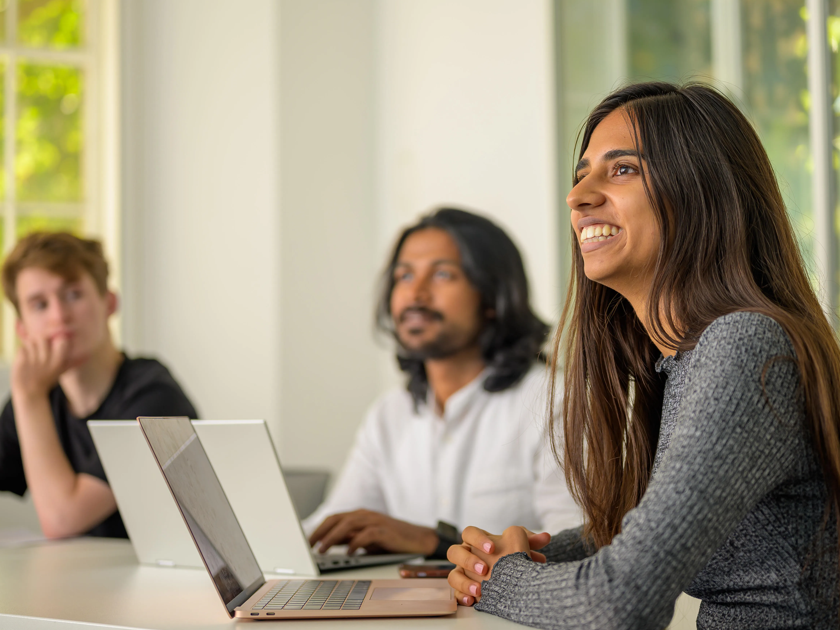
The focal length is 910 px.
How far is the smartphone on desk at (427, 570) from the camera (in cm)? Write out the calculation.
Edges: (399, 567), (455, 567)
True size: about 8.2 cm
Size in pixels = 455 - 399 = 56 px
Distance from the camera = focal length * true size / size in pixels = 910 * 8.2 / 56 = 133.2 cm
